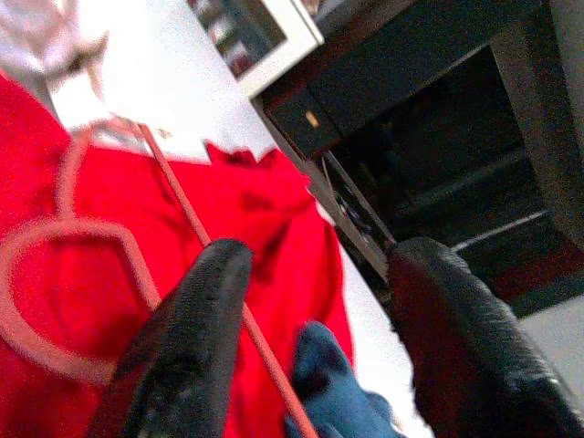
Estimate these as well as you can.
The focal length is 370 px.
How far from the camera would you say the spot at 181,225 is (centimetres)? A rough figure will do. Around 25 centimetres.
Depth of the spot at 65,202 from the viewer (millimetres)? Maybe 178 millimetres.
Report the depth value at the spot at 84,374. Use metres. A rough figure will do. 0.12 metres or so.
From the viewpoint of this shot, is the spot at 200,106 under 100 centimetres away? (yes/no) yes
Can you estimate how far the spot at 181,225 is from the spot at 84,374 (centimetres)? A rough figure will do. Around 14 centimetres, point to point.
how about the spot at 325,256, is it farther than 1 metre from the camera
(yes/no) no
